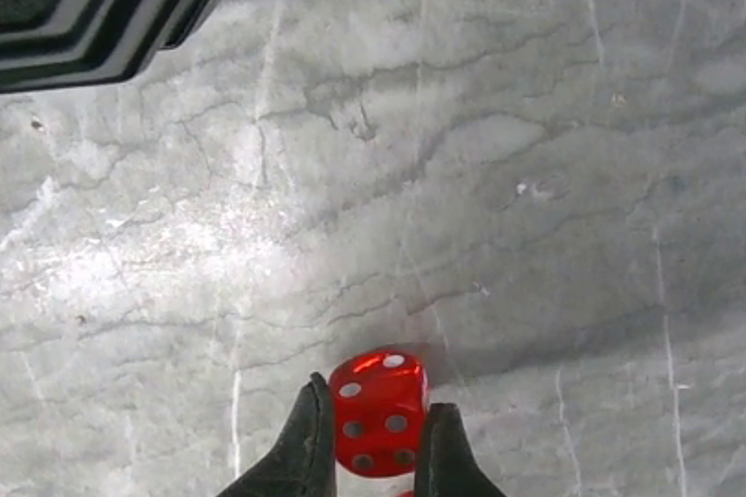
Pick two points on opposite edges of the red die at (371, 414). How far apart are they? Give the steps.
Real span ≈ 1.5 cm
Edge pixels: (336, 414), (424, 414)
Span in pixels = 424 - 336 = 88 px
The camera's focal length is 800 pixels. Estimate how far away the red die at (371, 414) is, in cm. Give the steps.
Distance from the camera = focal length × real span / span in pixels = 800 × 1.5 / 88 = 13.6 cm
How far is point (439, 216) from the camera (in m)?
0.145
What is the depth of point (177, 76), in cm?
13.3
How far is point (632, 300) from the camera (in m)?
0.154
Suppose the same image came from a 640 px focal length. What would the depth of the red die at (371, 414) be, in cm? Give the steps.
Distance from the camera = focal length × real span / span in pixels = 640 × 1.5 / 88 = 10.9 cm
